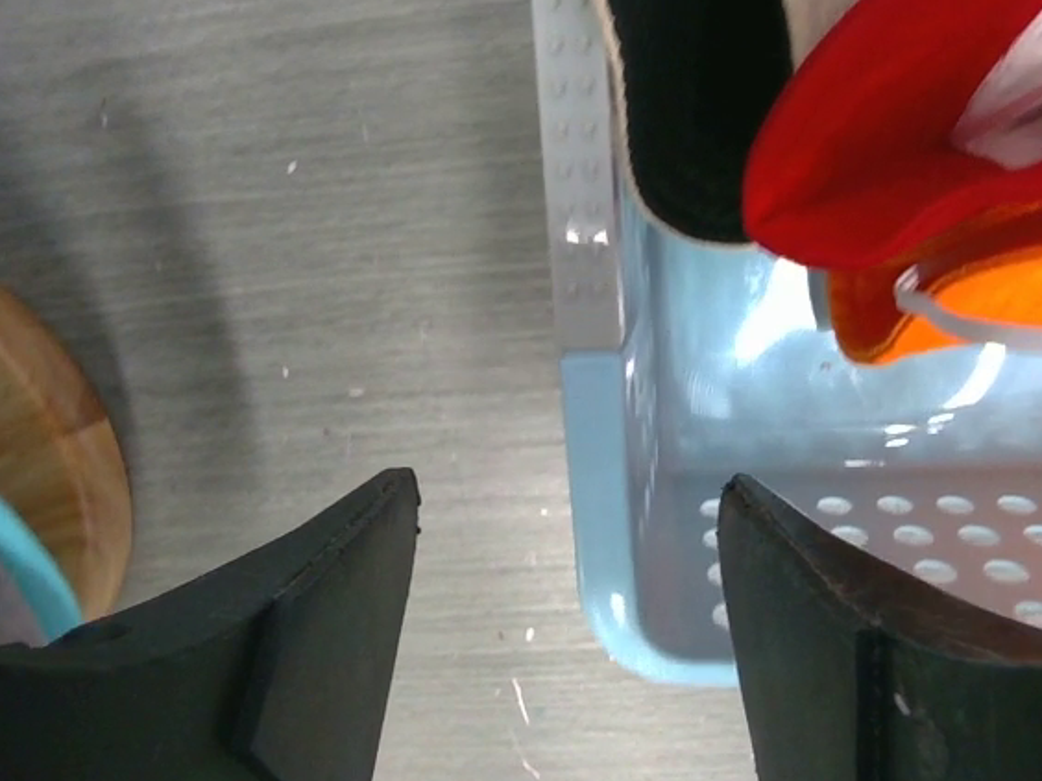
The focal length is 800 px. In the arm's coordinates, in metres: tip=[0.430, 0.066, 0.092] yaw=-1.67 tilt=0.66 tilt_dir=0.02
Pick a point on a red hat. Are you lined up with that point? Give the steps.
Red hat: at (993, 15)
Spot straight below the gripper: (561, 490)
Offset right in the image ≈ 0.071 m
Offset up in the image ≈ 0.082 m
Image right, in the arm's axes = (cos(yaw), sin(yaw)) = (cos(-1.67), sin(-1.67)) = (-0.099, -0.995)
Image up, in the arm's axes = (-sin(yaw), cos(yaw)) = (0.995, -0.099)
Move = offset right × image right + offset up × image up = 0.071 × (-0.099, -0.995) + 0.082 × (0.995, -0.099) = (0.075, -0.079) m
Goal = tip + move = (0.430, 0.066) + (0.075, -0.079) = (0.505, -0.013) m
Distance to move = √(0.075² + (-0.079)²) = 0.109 m
Lined up (within 0.02 m)? 0.109 ≥ 0.02, so no
